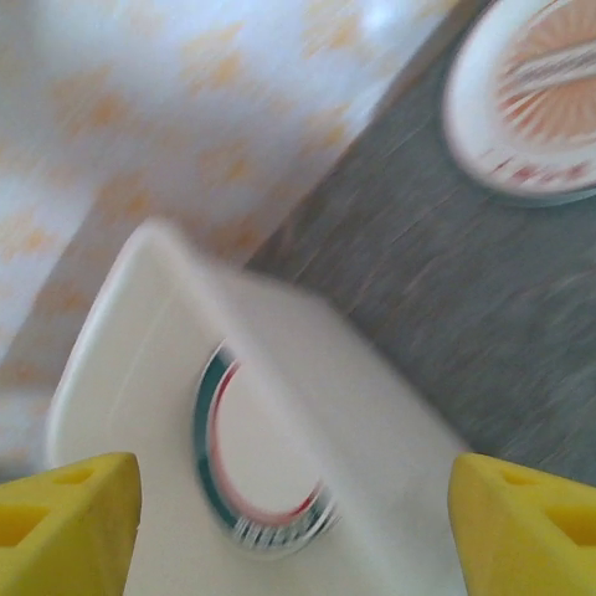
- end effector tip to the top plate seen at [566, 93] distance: 33.6 centimetres.
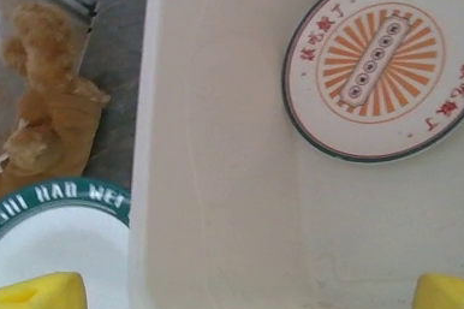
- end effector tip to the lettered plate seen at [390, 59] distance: 32.8 centimetres.
